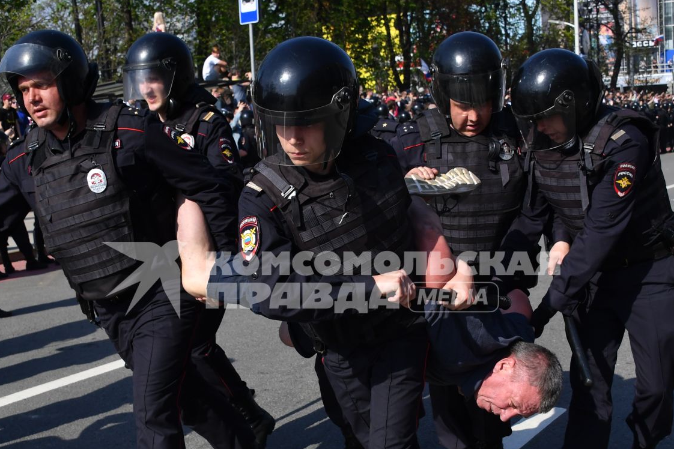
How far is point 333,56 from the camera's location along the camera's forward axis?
286 centimetres

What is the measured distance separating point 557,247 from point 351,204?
128cm

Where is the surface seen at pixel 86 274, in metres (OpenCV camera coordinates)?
(-0.95, 0.19, 3.37)

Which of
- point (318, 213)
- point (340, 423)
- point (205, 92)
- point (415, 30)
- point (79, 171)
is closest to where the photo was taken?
point (318, 213)

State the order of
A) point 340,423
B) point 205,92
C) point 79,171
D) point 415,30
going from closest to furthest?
point 79,171, point 340,423, point 205,92, point 415,30

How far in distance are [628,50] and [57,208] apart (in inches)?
2026

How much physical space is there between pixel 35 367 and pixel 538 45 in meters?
39.5

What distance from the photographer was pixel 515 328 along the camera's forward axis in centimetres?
314

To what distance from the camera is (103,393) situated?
566 cm

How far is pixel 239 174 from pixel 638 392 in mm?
2175

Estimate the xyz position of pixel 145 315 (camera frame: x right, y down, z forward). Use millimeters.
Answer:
(-734, 348, 3387)

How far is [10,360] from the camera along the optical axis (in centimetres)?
680

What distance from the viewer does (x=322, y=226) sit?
279 centimetres

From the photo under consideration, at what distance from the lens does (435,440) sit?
4.54 meters

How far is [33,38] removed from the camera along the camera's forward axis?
3.43 metres

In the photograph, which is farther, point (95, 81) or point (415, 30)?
point (415, 30)

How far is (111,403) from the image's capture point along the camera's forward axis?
545cm

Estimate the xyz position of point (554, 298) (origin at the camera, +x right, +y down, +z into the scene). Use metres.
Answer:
(0.84, 0.29, 3.44)

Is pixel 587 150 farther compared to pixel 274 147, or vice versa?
pixel 587 150

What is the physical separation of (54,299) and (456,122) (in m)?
6.42

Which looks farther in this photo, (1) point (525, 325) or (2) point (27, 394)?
(2) point (27, 394)

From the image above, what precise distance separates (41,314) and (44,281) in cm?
210

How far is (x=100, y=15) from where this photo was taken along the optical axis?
21.3m
